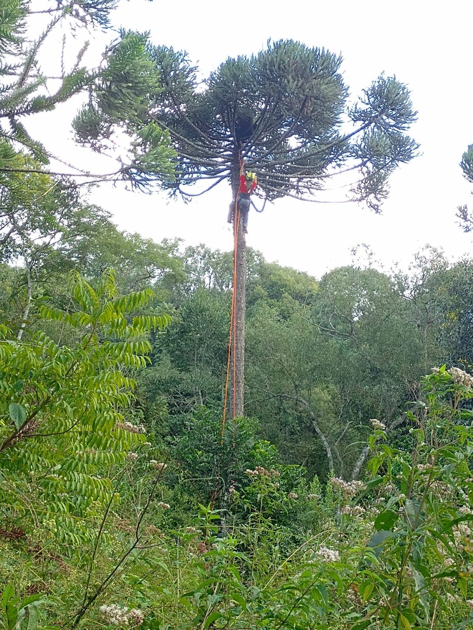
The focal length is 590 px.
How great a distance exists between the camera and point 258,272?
30.0 metres

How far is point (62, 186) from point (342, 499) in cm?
849

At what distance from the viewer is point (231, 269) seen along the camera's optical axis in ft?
87.6

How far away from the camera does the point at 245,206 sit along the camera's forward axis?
13703mm

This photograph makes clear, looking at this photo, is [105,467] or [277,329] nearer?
[105,467]

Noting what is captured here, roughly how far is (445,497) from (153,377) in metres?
13.4

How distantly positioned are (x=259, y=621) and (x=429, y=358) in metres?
13.3

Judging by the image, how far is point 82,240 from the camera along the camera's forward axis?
16.5 metres

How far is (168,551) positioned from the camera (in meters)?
2.47

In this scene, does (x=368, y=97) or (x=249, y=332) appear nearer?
(x=368, y=97)

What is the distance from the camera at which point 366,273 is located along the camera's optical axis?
16984mm

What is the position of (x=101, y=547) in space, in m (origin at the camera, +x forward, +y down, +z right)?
(3.01, 1.19, -0.69)

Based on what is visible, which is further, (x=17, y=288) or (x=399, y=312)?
(x=399, y=312)

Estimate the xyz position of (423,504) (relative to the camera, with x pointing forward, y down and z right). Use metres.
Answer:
(1.62, 0.52, 0.51)

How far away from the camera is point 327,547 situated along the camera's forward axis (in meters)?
2.39

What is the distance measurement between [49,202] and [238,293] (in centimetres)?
481

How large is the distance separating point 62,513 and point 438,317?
12.9 metres

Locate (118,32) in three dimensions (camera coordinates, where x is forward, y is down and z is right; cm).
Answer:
(855, -410, -171)

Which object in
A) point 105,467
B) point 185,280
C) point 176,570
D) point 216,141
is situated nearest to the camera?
point 176,570

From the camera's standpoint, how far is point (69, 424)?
9.15 feet

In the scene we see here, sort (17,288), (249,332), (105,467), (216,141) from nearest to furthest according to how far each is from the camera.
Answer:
1. (105,467)
2. (17,288)
3. (216,141)
4. (249,332)

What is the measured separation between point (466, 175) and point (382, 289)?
11.7 ft

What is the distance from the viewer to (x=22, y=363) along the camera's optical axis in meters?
2.58
